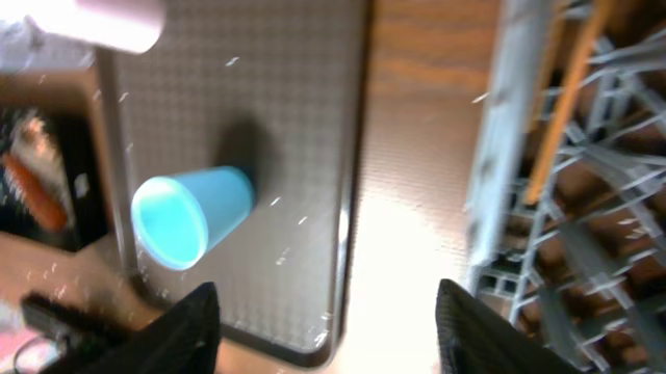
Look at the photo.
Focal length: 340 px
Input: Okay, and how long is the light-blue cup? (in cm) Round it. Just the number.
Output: 11
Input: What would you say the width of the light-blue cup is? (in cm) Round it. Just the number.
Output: 7
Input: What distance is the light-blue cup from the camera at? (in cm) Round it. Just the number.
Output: 32
